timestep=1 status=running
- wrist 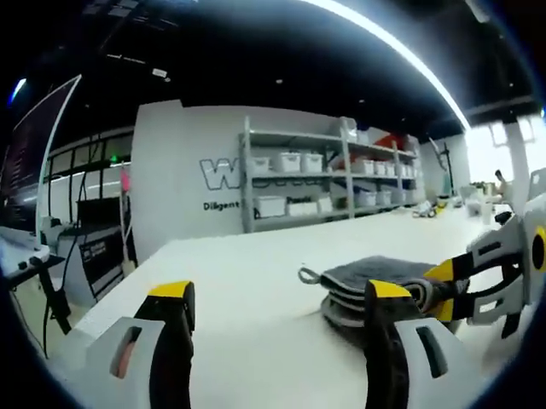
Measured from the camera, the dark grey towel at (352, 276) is 21.2 centimetres away.
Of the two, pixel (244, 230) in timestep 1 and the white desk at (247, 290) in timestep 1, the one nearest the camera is the white desk at (247, 290) in timestep 1.
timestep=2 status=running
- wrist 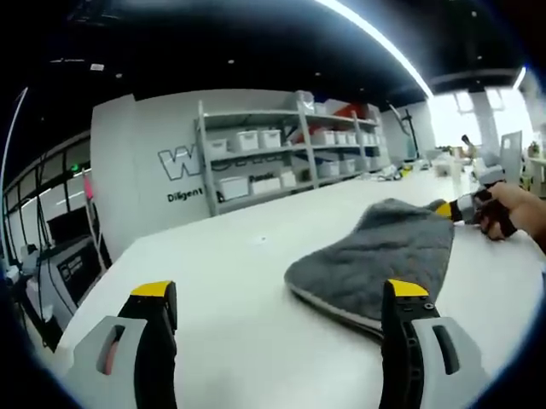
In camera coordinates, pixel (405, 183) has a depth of 79.8 centimetres.
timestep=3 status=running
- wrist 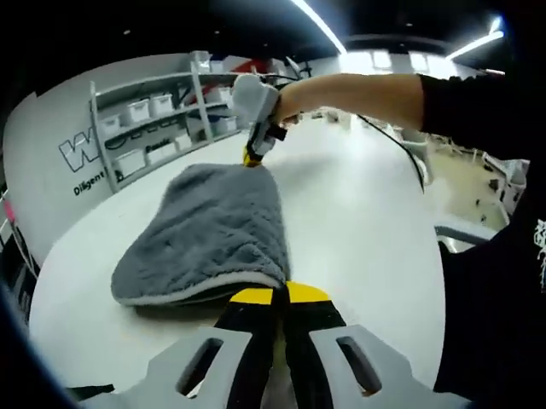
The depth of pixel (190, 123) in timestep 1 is 240.6 centimetres.
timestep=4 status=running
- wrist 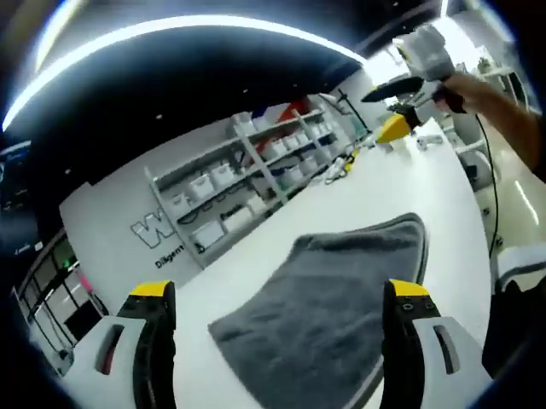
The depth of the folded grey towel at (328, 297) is 24.3 centimetres.
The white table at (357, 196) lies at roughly 60.2 centimetres from the camera.
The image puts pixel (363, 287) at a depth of 21.7 centimetres.
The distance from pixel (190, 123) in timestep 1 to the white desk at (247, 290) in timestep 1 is 282.6 centimetres.
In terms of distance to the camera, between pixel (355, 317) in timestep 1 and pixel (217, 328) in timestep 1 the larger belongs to pixel (217, 328) in timestep 1.
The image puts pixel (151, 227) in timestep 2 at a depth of 206.1 centimetres.
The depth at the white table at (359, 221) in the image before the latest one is 17.9 centimetres.
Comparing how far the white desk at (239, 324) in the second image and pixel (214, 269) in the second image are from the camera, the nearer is the white desk at (239, 324) in the second image.
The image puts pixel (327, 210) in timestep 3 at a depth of 20.9 centimetres.
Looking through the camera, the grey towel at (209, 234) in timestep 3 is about 16.1 centimetres away.
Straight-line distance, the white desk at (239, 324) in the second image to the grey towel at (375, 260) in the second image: 18.0 centimetres.
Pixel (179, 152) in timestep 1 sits 230.5 centimetres from the camera.
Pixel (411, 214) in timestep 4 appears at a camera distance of 24.7 centimetres.
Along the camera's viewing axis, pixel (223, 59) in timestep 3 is 305.4 centimetres out.
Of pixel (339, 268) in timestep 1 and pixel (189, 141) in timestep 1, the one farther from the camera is pixel (189, 141) in timestep 1.
